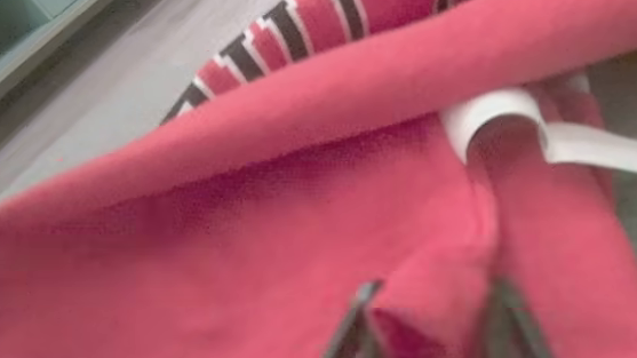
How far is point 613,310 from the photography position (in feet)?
0.293

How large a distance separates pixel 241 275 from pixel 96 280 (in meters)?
0.027

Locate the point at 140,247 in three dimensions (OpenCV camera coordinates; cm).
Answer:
(-3.5, 1.4, 11.9)

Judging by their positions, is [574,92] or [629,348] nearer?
[629,348]

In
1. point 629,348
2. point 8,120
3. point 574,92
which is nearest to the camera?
point 629,348

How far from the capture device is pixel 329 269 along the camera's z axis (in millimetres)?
112

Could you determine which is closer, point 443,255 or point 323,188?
point 443,255

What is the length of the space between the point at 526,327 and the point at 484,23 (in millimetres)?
77

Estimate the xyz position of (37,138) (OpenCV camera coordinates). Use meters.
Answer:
(-0.825, -0.109, 1.889)

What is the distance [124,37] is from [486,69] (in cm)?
233.3

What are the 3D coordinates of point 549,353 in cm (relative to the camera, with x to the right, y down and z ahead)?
(3.2, 2.4, 7.2)

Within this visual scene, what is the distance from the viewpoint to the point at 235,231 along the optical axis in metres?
0.121

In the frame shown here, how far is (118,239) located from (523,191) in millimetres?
82

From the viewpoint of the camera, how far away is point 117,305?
0.373 ft

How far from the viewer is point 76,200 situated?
0.115 meters

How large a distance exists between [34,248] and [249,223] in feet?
0.127

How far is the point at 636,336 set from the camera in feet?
0.280

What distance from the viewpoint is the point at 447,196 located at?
0.369ft

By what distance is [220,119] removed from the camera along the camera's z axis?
12.1 cm

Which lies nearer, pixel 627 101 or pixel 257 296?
pixel 257 296

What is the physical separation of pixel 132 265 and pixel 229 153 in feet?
0.095

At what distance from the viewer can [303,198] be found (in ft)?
0.403

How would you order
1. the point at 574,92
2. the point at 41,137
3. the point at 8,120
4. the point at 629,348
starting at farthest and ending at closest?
the point at 8,120
the point at 41,137
the point at 574,92
the point at 629,348
